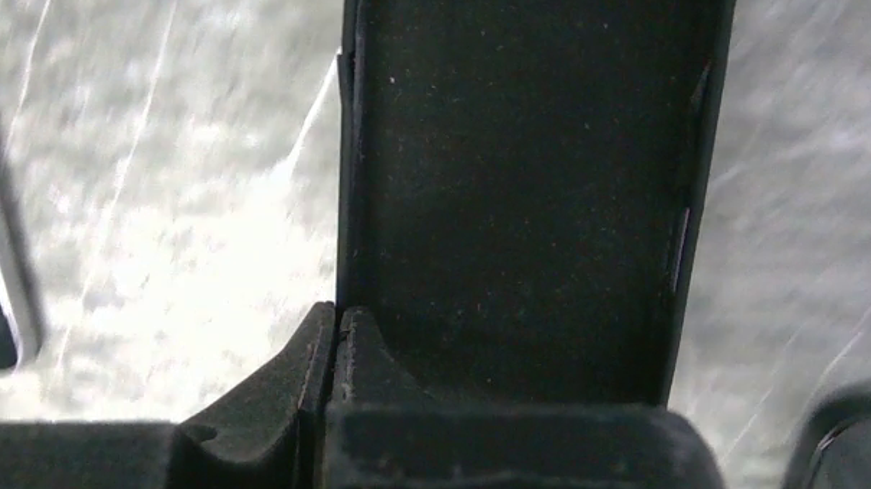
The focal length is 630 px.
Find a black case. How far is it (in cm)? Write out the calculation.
Position in the image: (533, 65)
Edge pixels: (343, 146), (710, 150)
Span in pixels = √((710 − 343)² + (150 − 146)²) = 367 px
Physical span ≈ 8.4 cm
Depth = focal length × physical span ÷ span in pixels = 630 × 8.4 ÷ 367 = 14.4 cm
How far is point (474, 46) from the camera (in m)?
0.14
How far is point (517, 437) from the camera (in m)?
0.03
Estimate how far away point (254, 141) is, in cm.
16.1
